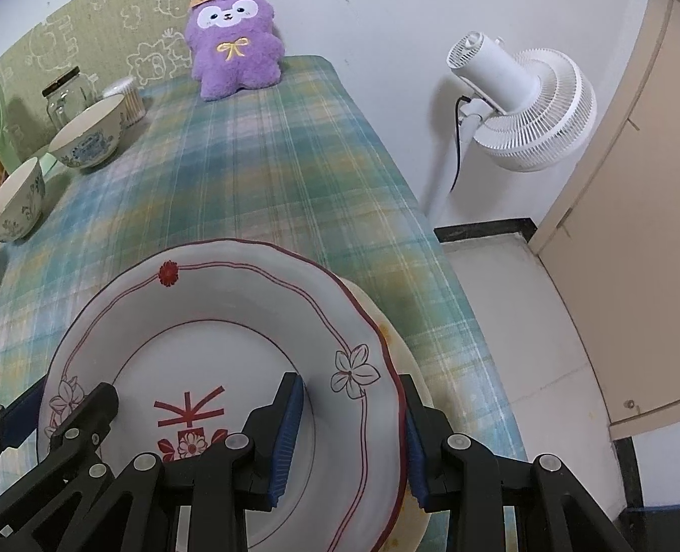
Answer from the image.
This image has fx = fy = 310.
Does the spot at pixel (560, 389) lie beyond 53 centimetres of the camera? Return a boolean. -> True
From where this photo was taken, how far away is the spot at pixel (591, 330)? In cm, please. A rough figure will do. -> The spot at pixel (591, 330) is at a depth of 86 centimetres.
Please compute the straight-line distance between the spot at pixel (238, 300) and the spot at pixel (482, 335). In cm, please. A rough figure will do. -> The distance of the spot at pixel (238, 300) from the spot at pixel (482, 335) is about 15 centimetres.
